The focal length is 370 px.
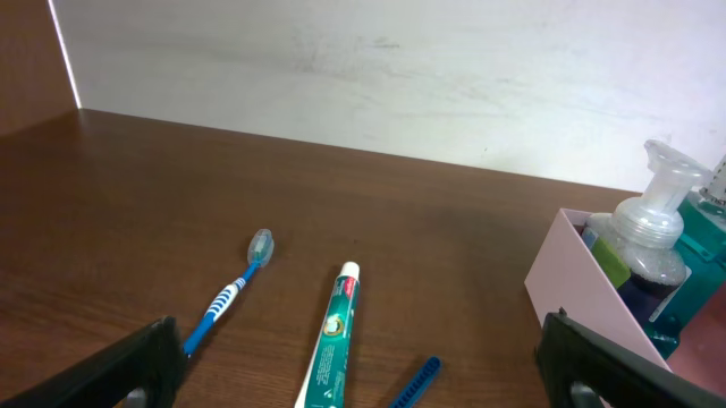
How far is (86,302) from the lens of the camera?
0.963ft

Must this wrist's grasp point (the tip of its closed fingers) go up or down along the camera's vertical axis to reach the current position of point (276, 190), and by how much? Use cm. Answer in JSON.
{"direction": "up", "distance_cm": 5.2}

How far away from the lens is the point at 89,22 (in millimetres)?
567

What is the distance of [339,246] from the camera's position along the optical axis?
15.61 inches

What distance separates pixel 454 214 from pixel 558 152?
0.248 m

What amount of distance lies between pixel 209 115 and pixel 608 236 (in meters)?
0.595

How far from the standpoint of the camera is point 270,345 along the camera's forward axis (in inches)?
11.06

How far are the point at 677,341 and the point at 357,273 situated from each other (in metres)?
0.265

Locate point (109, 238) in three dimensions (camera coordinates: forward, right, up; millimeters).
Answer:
(362, -253, -33)

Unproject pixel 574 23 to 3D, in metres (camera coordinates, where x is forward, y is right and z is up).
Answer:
(0.500, 0.288, 0.250)

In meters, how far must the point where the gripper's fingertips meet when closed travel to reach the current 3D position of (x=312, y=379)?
0.179

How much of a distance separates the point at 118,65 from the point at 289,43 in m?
0.294

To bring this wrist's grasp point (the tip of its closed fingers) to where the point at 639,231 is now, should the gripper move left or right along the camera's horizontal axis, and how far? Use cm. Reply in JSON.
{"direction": "right", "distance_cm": 19.9}

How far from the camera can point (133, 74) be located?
0.602m

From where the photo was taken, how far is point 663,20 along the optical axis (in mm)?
488

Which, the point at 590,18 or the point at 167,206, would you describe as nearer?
the point at 167,206

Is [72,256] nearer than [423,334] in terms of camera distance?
No

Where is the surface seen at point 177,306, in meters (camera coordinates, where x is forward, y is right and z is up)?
(0.302, -0.154, -0.084)

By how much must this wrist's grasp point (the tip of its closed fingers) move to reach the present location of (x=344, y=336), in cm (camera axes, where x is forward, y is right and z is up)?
(18.1, -1.4, -6.5)

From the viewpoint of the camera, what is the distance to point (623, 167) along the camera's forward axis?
59.6 centimetres

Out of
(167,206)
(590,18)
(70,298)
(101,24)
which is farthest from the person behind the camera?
(101,24)

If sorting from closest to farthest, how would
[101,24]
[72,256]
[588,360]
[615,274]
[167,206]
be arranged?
[588,360], [615,274], [72,256], [167,206], [101,24]

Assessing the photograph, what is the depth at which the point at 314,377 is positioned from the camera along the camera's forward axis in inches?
9.83

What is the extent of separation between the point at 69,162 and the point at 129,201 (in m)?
0.140

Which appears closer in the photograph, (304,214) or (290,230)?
(290,230)

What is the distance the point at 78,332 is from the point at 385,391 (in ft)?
0.752

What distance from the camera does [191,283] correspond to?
1.063 ft
